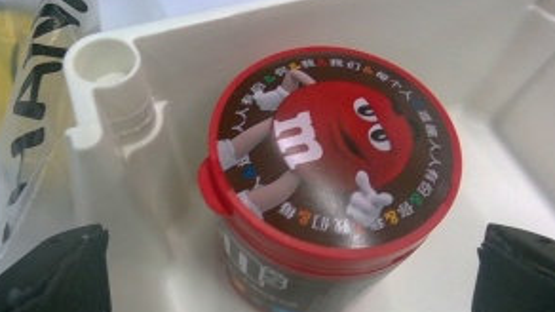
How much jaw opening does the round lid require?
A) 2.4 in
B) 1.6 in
A

